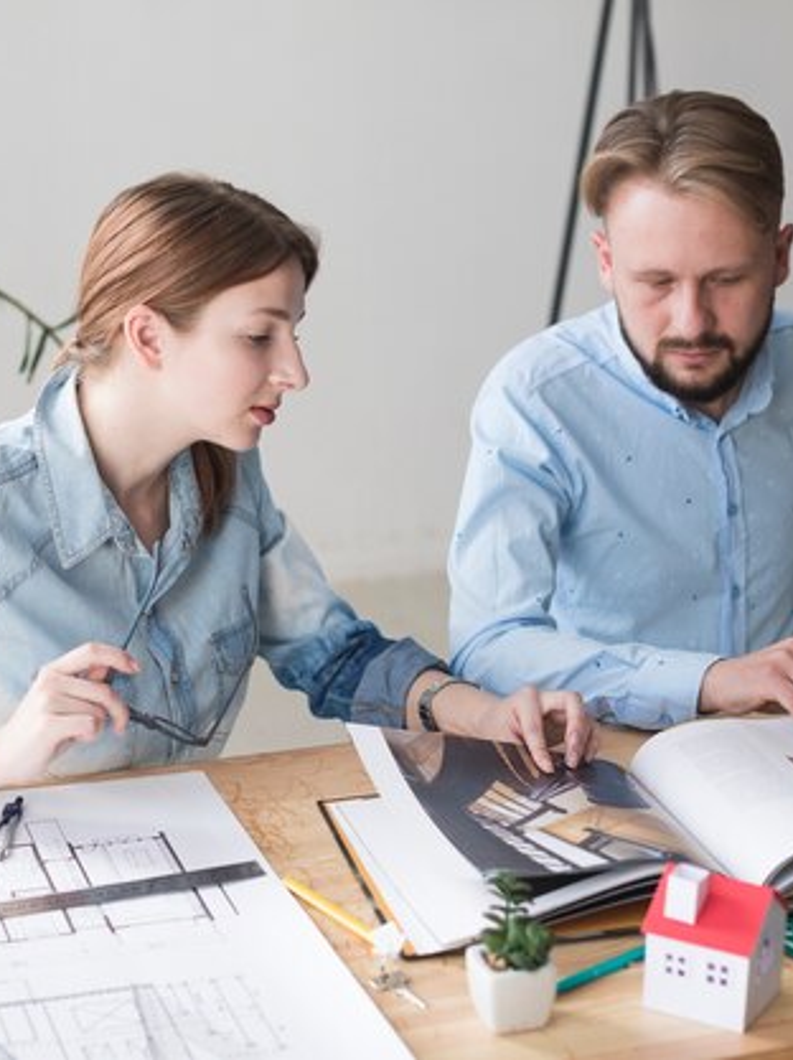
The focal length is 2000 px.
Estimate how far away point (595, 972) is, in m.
1.352
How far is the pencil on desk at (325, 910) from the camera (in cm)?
142.3
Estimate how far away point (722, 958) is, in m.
1.295
